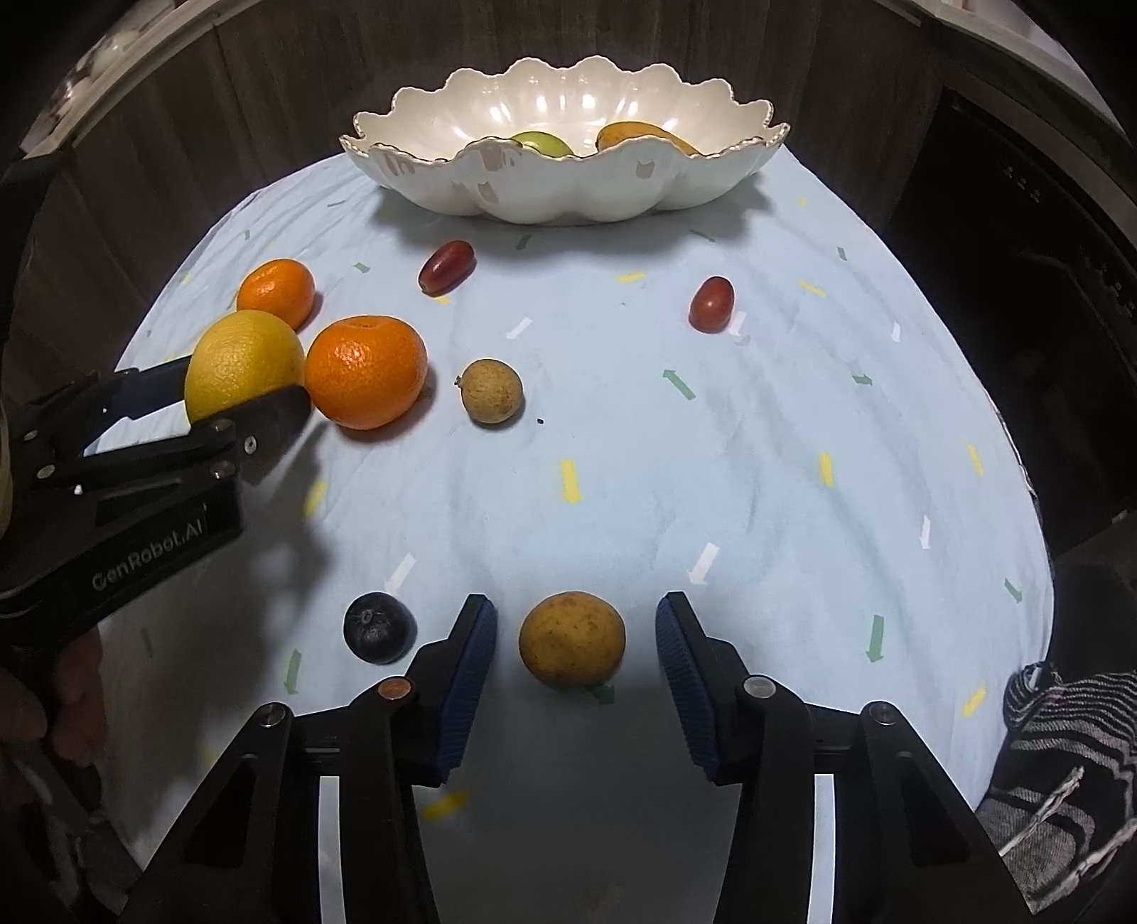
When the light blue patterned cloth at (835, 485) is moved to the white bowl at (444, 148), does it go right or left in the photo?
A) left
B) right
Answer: A
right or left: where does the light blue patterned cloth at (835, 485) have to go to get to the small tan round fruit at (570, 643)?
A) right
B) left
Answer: B
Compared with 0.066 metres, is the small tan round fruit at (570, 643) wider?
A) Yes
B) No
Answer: B
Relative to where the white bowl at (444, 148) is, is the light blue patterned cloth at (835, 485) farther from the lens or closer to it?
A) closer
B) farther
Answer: A
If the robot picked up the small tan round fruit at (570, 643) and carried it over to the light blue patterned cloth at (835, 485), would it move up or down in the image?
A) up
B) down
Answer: A
